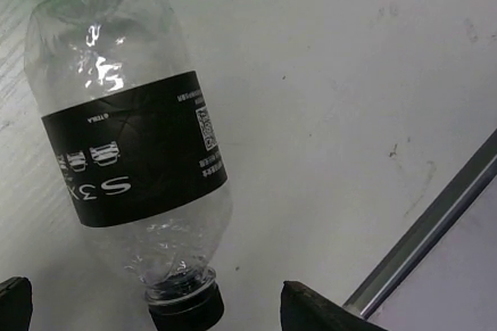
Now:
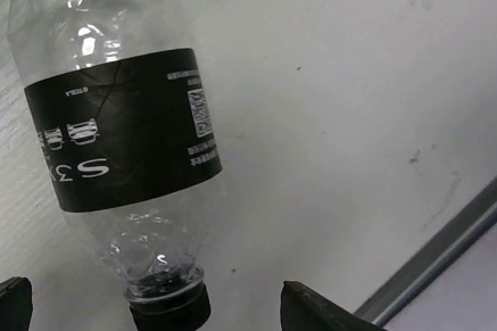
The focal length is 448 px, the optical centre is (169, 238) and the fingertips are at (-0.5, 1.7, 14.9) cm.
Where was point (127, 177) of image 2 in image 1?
[148, 192]
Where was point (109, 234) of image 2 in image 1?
[132, 245]
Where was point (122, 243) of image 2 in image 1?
[143, 252]
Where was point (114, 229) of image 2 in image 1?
[136, 240]
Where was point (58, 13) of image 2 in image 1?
[75, 47]
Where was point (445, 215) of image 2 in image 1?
[424, 201]
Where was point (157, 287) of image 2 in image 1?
[175, 289]
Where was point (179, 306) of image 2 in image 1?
[195, 306]
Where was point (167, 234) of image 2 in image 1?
[184, 241]
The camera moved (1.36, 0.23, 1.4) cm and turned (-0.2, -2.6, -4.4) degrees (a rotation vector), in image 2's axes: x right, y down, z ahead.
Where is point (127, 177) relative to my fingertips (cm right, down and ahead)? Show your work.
Same point in image 1: (148, 192)
Lens distortion: small
Without the rotation = (148, 192) rotated by (0.2, 2.6, 4.4) degrees = (172, 190)
Parallax in x = 172 - 127 = 45 px
Pixels from centre = 172 - 169 = 3 px
Depth = (focal length * move right - pixels from centre * move ahead) / parallax = (448 * 1.36 - 3 * 1.4) / 45 = (609.28 - 4.2) / 45 = 605.08 / 45 = 13.4 cm
Right of the camera = (x - centre x) * depth / focal length = (127 - 169) * 13.4 / 448 = -1.3 cm
Down from the camera = (y - centre y) * depth / focal length = (177 - 238) * 13.4 / 448 = -1.8 cm
Offset = (right, down, depth) - fingertips = (-1.3, -1.8, 13.4) - (-0.5, 1.7, 14.9) = (-0.8, -3.5, -1.5) cm
Would closing now pinch that exact spot? no
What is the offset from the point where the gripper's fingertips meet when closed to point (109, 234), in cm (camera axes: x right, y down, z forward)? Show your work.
Same point in image 1: (132, 245)
Lens distortion: small
Without the rotation = (132, 245) rotated by (0.2, 2.6, 4.4) degrees = (152, 241)
Parallax in x = 152 - 109 = 43 px
Pixels from centre = 152 - 169 = -17 px
Depth = (focal length * move right - pixels from centre * move ahead) / parallax = (448 * 1.36 - (-17) * 1.4) / 43 = (609.28 - (-23.8)) / 43 = 633.08 / 43 = 14.7 cm
Right of the camera = (x - centre x) * depth / focal length = (109 - 169) * 14.7 / 448 = -2.0 cm
Down from the camera = (y - centre y) * depth / focal length = (234 - 238) * 14.7 / 448 = -0.1 cm
Offset = (right, down, depth) - fingertips = (-2.0, -0.1, 14.7) - (-0.5, 1.7, 14.9) = (-1.5, -1.8, -0.2) cm
Would closing now pinch that exact spot? maybe
